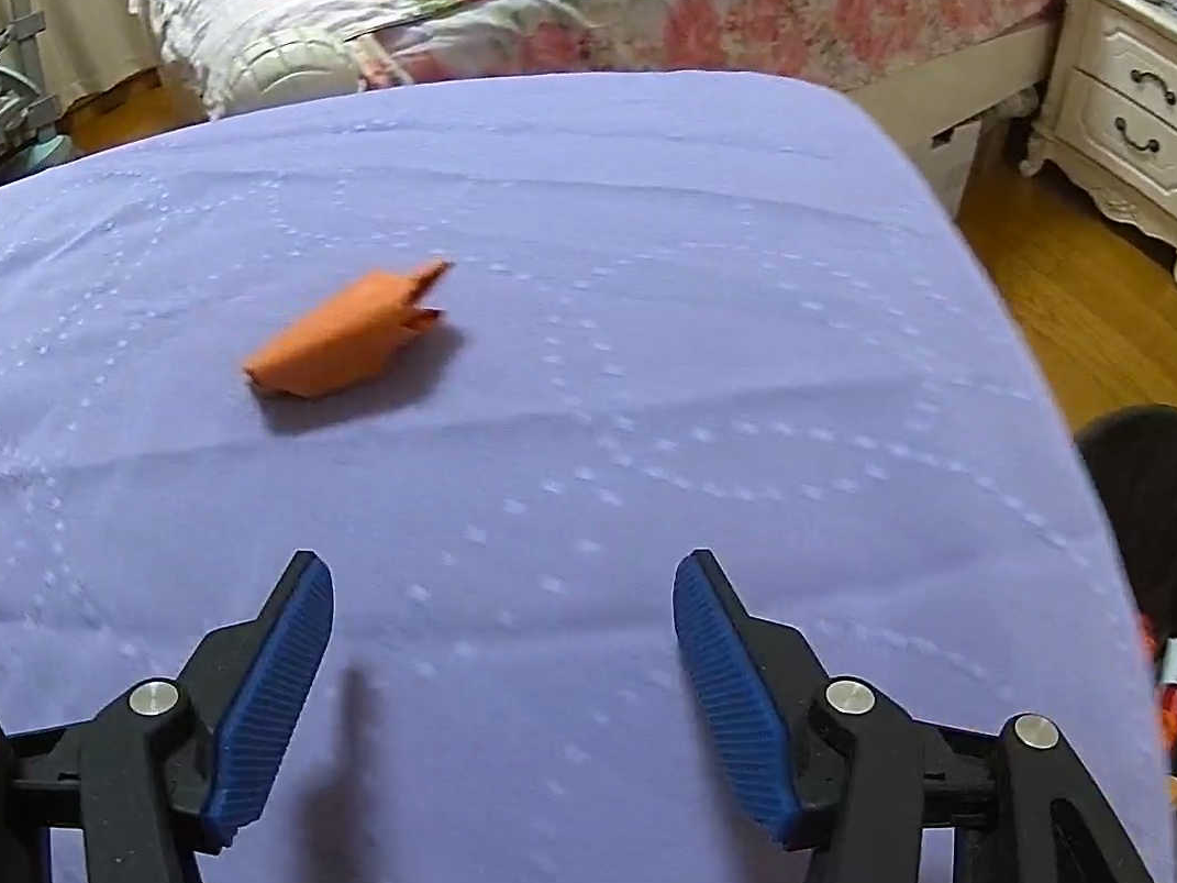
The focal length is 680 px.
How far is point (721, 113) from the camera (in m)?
0.25
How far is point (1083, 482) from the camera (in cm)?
12.4
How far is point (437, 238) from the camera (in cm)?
21.3
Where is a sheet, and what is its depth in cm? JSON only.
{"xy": [720, 323], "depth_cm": 17.2}
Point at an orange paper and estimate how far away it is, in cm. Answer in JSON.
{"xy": [353, 333], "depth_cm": 16.4}
